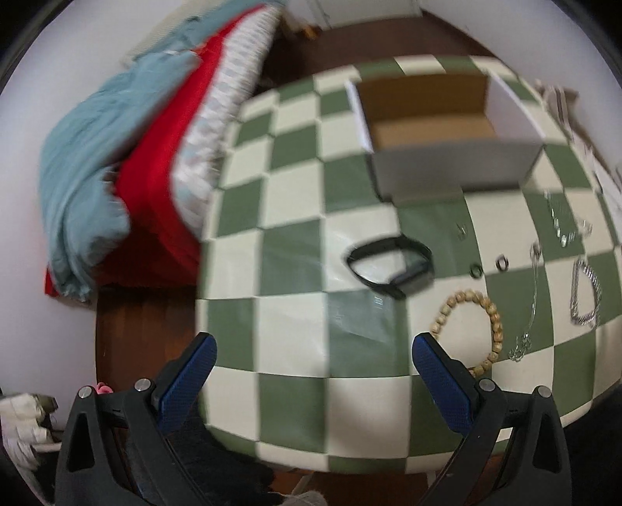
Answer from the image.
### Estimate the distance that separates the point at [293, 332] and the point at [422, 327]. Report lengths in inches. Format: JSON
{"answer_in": 4.6}

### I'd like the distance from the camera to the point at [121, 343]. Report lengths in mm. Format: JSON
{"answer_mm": 1002}

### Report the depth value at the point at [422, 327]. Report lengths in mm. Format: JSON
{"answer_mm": 179}

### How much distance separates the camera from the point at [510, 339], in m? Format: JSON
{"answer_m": 0.145}

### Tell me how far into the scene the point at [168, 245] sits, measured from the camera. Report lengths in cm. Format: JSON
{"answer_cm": 43.0}

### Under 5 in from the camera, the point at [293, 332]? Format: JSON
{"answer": false}

